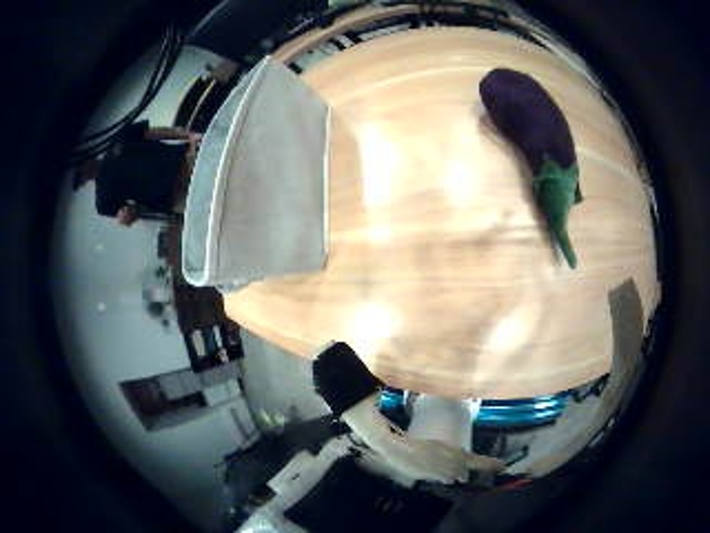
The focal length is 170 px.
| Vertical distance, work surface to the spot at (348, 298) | 0.0 cm |
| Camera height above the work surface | 19.8 cm |
